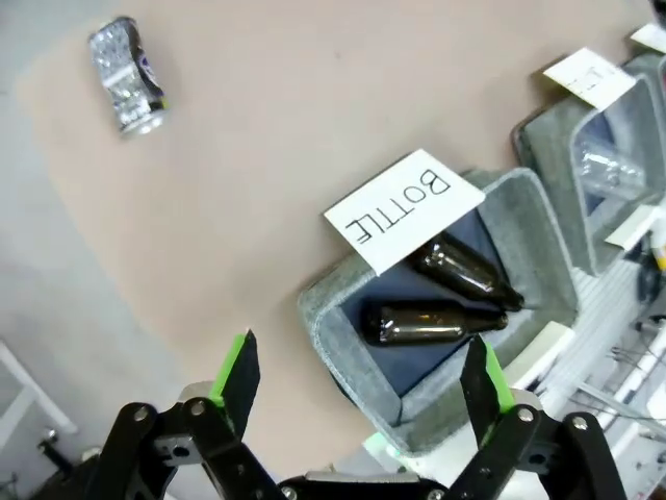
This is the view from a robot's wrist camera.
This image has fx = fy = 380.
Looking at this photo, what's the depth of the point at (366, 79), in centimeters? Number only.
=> 37.8
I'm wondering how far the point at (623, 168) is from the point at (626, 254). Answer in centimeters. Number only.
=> 33.4
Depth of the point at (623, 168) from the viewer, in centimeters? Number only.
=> 49.6
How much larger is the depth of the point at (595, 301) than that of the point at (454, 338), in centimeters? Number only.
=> 36.6
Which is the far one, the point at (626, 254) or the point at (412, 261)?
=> point at (626, 254)
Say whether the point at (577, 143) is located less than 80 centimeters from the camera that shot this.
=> yes
